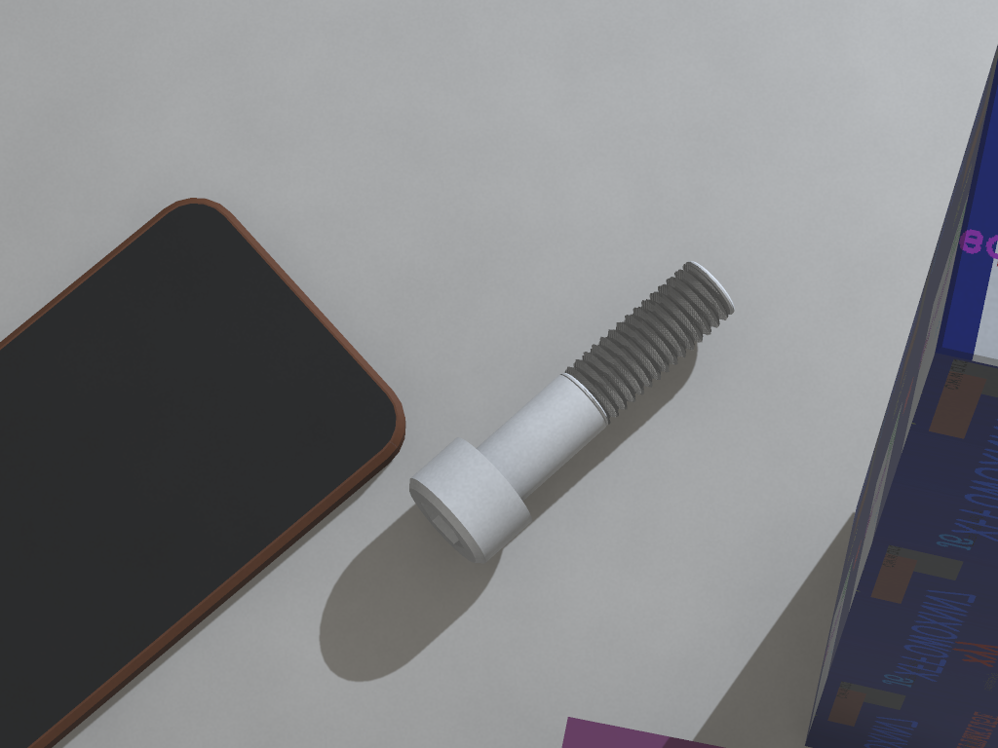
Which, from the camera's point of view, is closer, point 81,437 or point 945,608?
point 945,608

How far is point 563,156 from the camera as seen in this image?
35.66 inches

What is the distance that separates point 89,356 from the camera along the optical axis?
884 mm

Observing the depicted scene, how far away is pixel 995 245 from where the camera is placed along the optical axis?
58.8cm

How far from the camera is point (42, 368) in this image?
884 mm

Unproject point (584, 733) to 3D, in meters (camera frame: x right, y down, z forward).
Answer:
(0.018, 0.074, 0.815)

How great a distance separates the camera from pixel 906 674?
2.559 feet

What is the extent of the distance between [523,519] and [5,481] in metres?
0.115

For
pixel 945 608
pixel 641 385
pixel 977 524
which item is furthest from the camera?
pixel 641 385

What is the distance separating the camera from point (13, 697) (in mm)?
862

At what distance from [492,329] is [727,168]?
0.066m

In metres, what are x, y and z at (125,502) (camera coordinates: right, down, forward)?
(-0.082, 0.028, 0.875)

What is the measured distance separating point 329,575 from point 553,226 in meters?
0.095

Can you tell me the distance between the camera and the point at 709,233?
900 millimetres

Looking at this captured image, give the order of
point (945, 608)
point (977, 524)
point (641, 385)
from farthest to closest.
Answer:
point (641, 385) → point (945, 608) → point (977, 524)

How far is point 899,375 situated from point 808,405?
0.409ft

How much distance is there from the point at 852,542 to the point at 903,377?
0.402 feet

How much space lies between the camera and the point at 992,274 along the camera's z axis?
1.926 ft

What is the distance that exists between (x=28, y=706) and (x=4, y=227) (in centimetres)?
11.4

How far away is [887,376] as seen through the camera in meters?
0.890

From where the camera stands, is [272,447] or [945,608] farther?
[272,447]

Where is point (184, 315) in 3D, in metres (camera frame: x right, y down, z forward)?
(-0.070, -0.013, 0.887)
